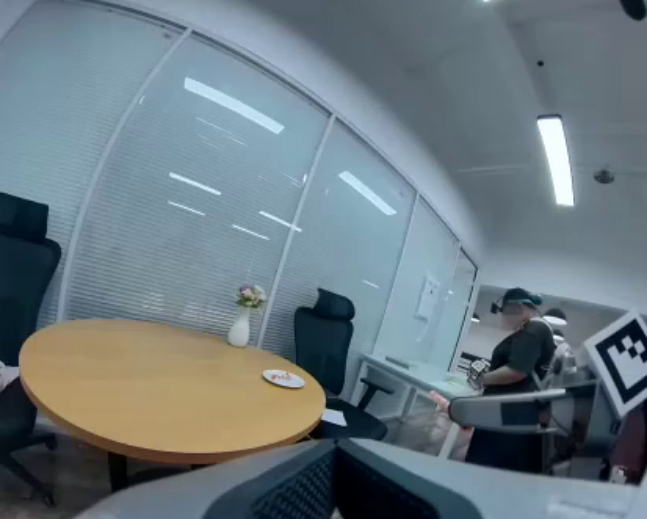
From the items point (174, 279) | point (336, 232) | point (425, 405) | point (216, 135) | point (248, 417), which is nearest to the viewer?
point (248, 417)

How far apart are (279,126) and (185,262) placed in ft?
3.210

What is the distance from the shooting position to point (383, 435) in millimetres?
1035

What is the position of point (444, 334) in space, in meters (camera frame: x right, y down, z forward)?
(1.511, 0.882, 2.636)

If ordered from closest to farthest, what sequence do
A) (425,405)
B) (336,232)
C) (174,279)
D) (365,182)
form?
(174,279) < (336,232) < (365,182) < (425,405)

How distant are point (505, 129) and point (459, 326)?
2.470 m

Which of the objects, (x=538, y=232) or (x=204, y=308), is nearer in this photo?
(x=204, y=308)

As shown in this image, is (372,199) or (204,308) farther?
(372,199)

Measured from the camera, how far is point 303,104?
151.6 cm

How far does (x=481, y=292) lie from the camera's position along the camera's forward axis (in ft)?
10.812

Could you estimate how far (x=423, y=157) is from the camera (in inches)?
89.32

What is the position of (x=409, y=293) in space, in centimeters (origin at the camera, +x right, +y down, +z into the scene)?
(81.4, 30.5, 214.1)

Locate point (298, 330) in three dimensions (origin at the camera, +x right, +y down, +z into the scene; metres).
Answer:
(-0.142, 0.391, 1.273)

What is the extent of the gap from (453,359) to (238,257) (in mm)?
3118

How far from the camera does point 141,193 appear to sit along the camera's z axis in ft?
3.305

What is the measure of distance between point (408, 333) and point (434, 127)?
2196 mm

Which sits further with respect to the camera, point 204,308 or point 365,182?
point 365,182

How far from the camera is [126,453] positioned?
21.6 centimetres

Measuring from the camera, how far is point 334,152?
1648mm

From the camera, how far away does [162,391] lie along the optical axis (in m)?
0.419

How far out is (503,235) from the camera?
10.344ft

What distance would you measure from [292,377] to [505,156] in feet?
10.434

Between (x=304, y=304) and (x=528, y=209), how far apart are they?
137.30 inches
